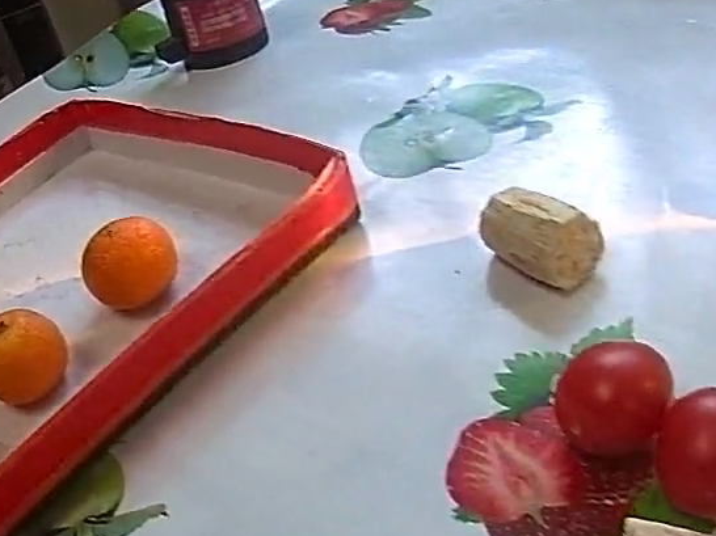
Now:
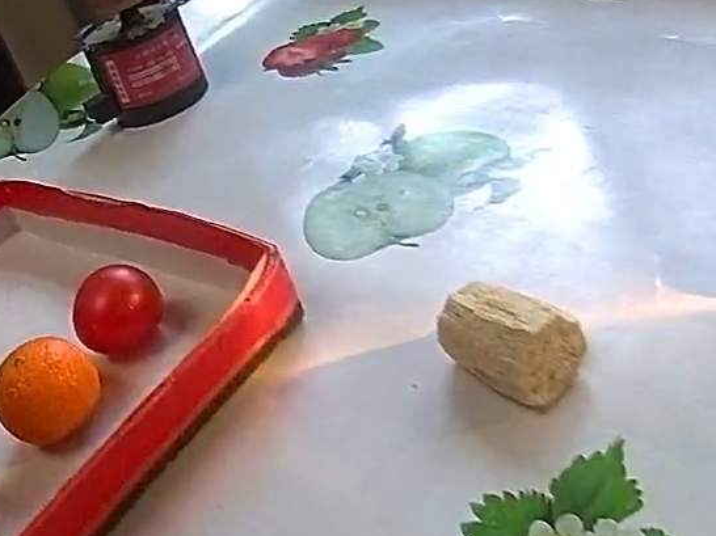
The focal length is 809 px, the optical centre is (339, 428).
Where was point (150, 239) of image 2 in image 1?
[222, 150]
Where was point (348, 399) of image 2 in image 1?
[398, 280]
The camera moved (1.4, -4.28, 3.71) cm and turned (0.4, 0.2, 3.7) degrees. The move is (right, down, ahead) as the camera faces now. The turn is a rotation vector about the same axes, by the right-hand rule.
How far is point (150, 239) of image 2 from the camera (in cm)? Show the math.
Match in image 1: (222, 150)
Lens distortion: too large to triangulate
Depth ≈ 30.5 cm
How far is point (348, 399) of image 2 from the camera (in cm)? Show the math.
Match in image 1: (398, 280)
Lens distortion: small
Without the rotation = (398, 280) rotated by (-0.4, -0.2, -3.7) degrees = (386, 282)
Parallax in y = 282 - 399 = -117 px
Pixels from centre = 282 - 428 = -146 px
Depth = (focal length * move down - pixels from centre * move ahead) / parallax = (809 * (-4.28) - (-146) * 3.71) / (-117) = (-3462.52 - (-541.66)) / (-117) = -2920.86 / (-117) = 25.0 cm
